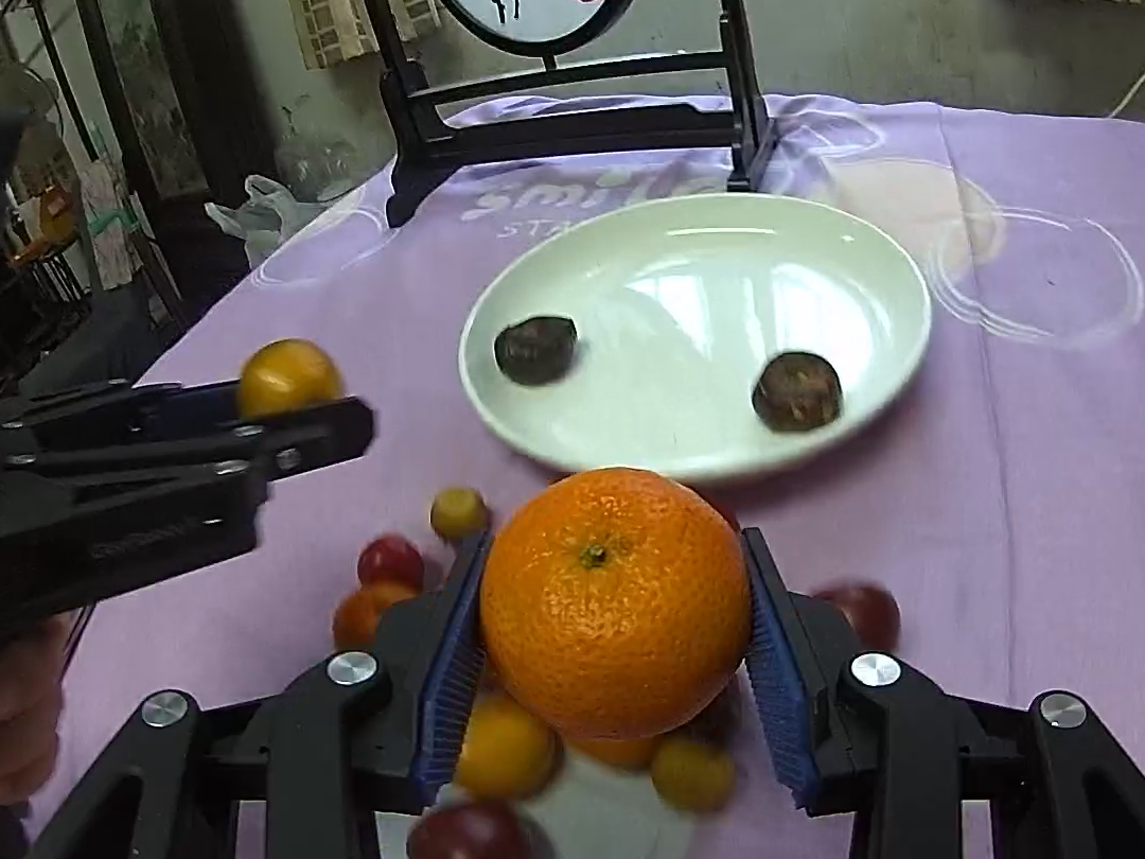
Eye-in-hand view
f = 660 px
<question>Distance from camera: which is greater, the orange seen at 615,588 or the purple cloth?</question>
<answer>purple cloth</answer>
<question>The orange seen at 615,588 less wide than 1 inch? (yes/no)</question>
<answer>No.</answer>
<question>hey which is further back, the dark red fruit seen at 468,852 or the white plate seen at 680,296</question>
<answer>white plate</answer>
